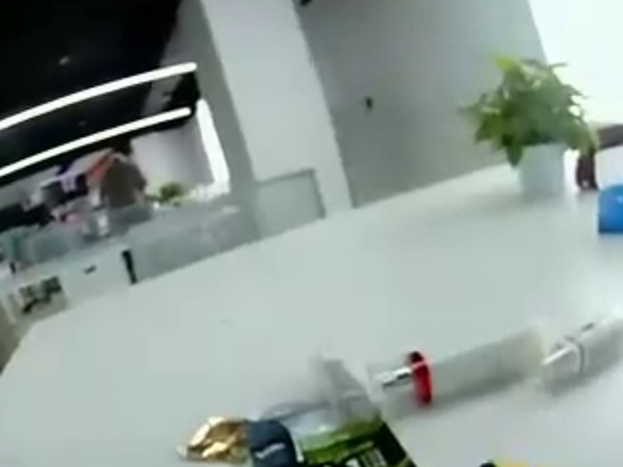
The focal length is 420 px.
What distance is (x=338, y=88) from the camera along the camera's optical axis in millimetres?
3519

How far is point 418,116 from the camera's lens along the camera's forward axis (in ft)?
9.646

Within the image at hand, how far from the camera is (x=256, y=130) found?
2.782 metres

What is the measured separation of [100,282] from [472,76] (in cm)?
257.8

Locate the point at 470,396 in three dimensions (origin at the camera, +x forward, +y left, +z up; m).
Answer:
(0.323, -0.140, -0.130)

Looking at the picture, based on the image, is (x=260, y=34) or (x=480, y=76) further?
(x=260, y=34)

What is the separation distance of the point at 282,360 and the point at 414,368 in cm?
19.1

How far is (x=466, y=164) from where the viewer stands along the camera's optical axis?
2.749 m

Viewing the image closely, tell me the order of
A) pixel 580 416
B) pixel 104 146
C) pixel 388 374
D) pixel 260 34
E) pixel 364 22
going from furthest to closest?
1. pixel 104 146
2. pixel 364 22
3. pixel 260 34
4. pixel 388 374
5. pixel 580 416

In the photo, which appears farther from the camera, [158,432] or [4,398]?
[4,398]

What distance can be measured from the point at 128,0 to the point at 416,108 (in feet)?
7.580

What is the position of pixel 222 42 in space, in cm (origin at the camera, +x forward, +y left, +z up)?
(261.3, 53.7, 130.2)

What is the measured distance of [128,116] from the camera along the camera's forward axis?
4.922 m

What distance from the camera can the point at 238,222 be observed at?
55.89 inches

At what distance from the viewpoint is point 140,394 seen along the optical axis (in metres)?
0.450

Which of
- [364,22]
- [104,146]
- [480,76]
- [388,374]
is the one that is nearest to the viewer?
[388,374]

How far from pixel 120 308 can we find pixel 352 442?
749 millimetres

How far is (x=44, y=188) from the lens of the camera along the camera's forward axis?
14.488ft

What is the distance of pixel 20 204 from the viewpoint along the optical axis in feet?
14.240

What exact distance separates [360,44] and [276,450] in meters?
3.311

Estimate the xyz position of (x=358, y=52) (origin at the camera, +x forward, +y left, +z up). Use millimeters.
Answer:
(3173, -424, 1443)

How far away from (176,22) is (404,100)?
2.187 meters

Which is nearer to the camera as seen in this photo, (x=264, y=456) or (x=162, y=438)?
(x=264, y=456)
